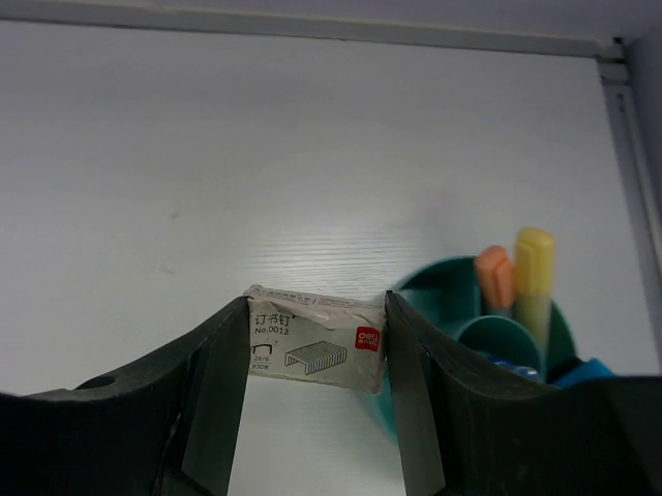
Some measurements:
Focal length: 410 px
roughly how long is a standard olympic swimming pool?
50 metres
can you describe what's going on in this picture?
two black gripper fingers are pinching a small, slightly crumpled box with a picture of staples and a red deli logo on it. behind it, out of focus, is a teal round holder with yellow, orange and blue items in it. everything is over a plain whitish surface, and the lighting is fairly dim.
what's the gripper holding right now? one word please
box
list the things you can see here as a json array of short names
["black gripper fingers", "small staple box", "teal round holder", "yellow-capped pen or marker", "orange-topped item", "blue item", "white surface"]
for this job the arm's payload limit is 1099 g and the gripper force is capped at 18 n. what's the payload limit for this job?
the payload limit is 1099 g.
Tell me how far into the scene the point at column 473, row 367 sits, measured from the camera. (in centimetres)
8.2 cm
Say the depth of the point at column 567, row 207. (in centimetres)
41.5 cm
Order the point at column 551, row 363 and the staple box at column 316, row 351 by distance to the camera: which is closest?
the staple box at column 316, row 351
